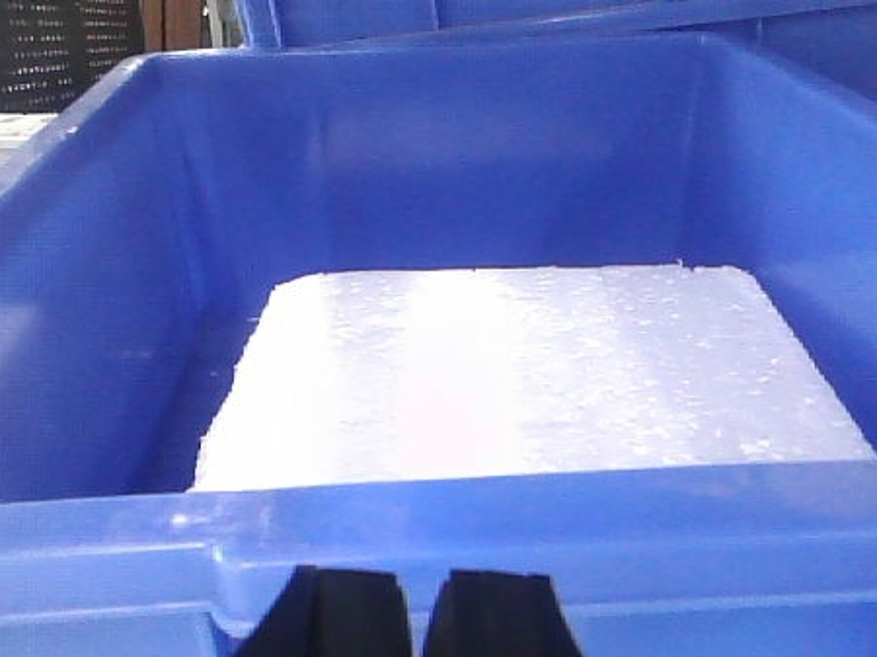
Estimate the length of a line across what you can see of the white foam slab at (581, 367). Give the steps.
Physical size: about 23.7 cm
Opposite edges: (233, 384), (807, 356)
Apparent size = sqrt((807 - 233)^2 + (384 - 356)^2) = 575 px
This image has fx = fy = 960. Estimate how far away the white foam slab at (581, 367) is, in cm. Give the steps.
Depth = focal length * physical size / apparent size = 960 * 23.7 / 575 = 39.6 cm
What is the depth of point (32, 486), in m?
0.33
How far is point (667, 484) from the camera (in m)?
0.16
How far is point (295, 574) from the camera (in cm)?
11.2
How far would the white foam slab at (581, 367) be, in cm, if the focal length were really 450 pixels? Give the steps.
Depth = focal length * physical size / apparent size = 450 * 23.7 / 575 = 18.5 cm
